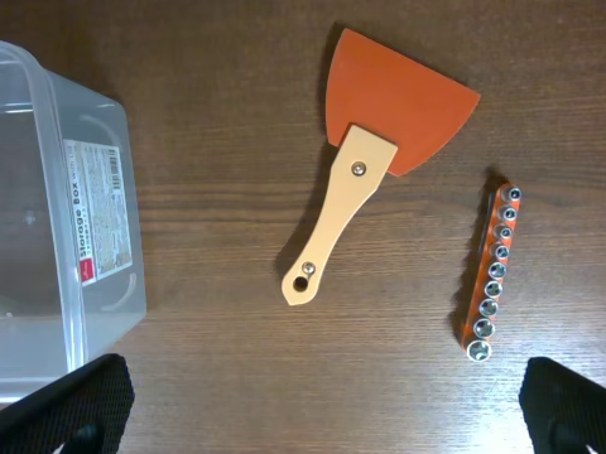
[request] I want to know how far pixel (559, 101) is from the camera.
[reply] I'd say 26.5cm.
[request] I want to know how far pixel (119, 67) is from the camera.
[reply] I'd say 30.0cm.
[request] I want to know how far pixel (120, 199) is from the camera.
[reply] I'd say 28.5cm.
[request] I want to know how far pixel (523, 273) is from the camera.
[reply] I'd say 28.1cm.
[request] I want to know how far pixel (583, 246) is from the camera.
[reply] I'd say 27.4cm.
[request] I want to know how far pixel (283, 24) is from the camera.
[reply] I'd say 28.2cm.
